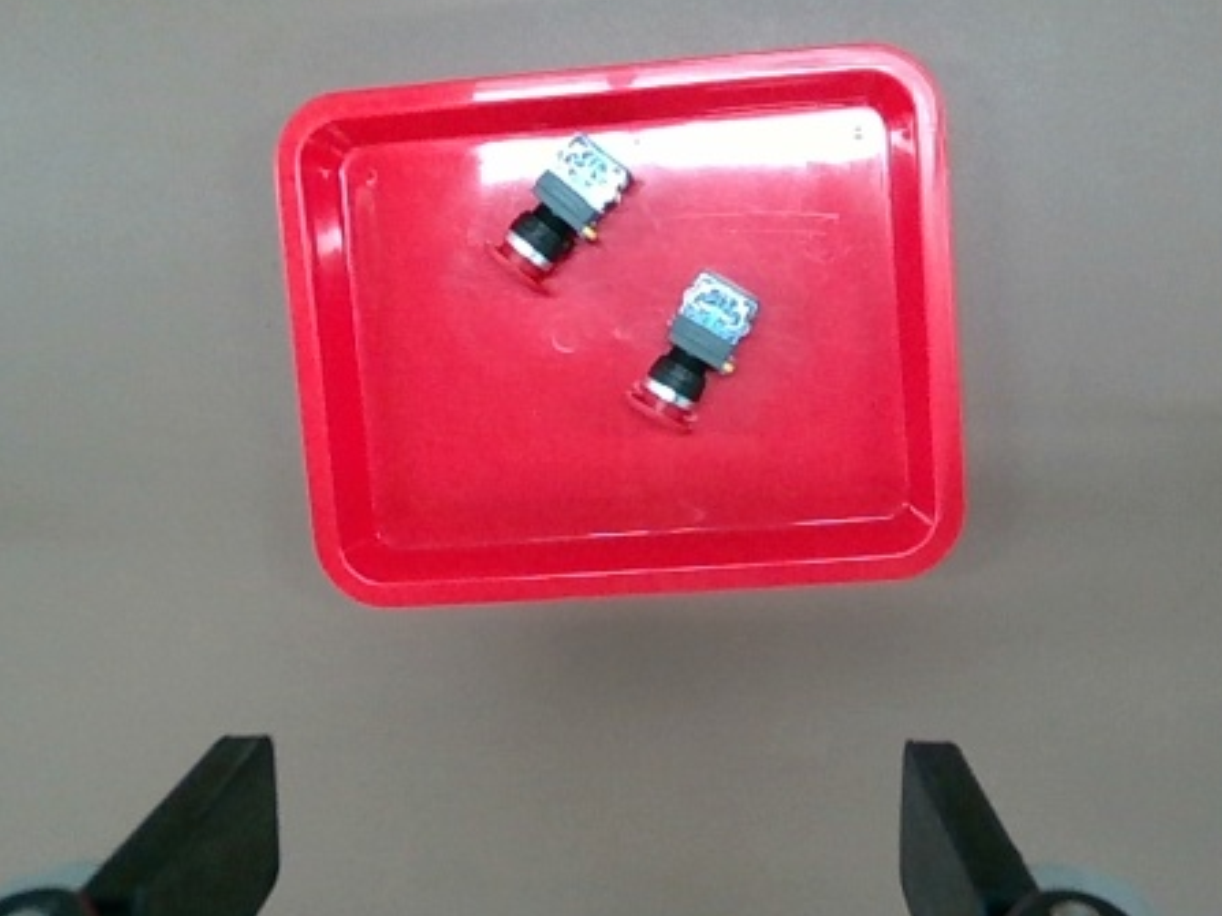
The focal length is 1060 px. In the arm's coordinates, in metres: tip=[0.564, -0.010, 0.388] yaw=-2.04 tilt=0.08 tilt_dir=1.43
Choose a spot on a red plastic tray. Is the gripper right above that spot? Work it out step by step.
Red plastic tray: pixel (482, 460)
Going straight down, the gripper lands at: (695, 401)
Error right in the image ≈ -0.116 m
Error up in the image ≈ -0.035 m
Image right, in the arm's axes = (cos(yaw), sin(yaw)) = (cos(-2.04), sin(-2.04)) = (-0.452, -0.892)
Image up, in the arm's axes = (-sin(yaw), cos(yaw)) = (0.892, -0.452)
Move = error right · image right + error up · image up = -0.116 · (-0.452, -0.892) + (-0.035) · (0.892, -0.452) = (0.021, 0.119) m
New position = tip + move = (0.564, -0.010) + (0.021, 0.119) = (0.585, 0.109) m
Distance to move = √(0.021² + 0.119²) = 0.121 m
Lined up (within 0.02 m)? 0.121 ≥ 0.02, so no
